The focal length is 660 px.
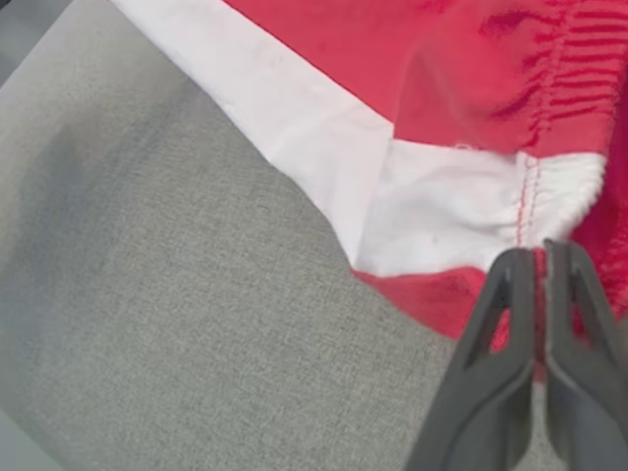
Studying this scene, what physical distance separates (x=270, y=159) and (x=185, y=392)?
0.264 feet

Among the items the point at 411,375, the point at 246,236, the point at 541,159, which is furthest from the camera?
the point at 246,236

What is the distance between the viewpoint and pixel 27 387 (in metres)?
0.301

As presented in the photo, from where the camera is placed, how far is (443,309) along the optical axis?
140 millimetres

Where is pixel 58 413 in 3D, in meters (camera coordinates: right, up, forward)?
(-0.084, -0.060, 0.276)

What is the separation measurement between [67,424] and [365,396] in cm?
12.7

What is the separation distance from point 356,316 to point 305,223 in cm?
4.3

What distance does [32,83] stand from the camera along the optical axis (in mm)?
457

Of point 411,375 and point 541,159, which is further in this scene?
point 411,375

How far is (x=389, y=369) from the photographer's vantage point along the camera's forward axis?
0.184 m

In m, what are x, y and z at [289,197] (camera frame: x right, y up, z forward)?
(-0.008, 0.013, 0.239)

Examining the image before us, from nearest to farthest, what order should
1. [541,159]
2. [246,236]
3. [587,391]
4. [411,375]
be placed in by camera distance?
[587,391] → [541,159] → [411,375] → [246,236]

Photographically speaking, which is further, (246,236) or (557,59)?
(246,236)

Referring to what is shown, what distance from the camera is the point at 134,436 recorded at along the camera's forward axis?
24.4cm

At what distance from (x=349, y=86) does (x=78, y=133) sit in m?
0.207

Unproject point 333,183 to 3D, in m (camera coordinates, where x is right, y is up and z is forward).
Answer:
(0.005, 0.014, 0.189)

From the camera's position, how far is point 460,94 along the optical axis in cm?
13.1

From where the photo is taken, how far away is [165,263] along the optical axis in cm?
27.3

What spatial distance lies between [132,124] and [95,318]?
3.76 inches

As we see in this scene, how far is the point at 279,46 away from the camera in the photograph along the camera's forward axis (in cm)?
22.8

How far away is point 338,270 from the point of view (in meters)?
0.210

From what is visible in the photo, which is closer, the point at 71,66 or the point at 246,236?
the point at 246,236

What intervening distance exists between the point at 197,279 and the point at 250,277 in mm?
27
